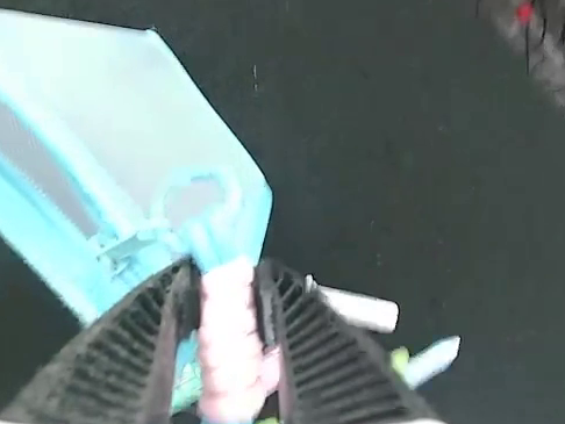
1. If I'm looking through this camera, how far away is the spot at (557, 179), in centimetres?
about 44.0 centimetres
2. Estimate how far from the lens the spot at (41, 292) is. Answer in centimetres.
about 28.6 centimetres
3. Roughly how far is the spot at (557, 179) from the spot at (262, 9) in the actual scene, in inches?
about 10.7 inches
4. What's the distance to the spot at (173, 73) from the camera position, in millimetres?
about 323 millimetres
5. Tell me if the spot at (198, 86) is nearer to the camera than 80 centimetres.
yes
